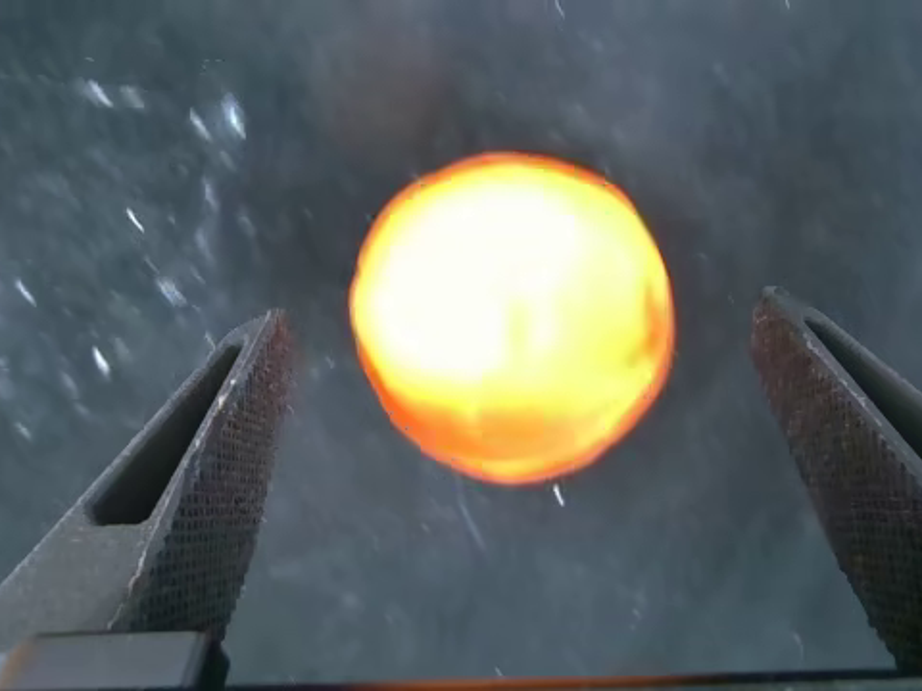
Set the gripper width for the orange seen at (x=511, y=315): how wide is it?
Answer: ~62 millimetres
What distance is the orange seen at (x=511, y=315) from the camera at?
Answer: ~110 millimetres
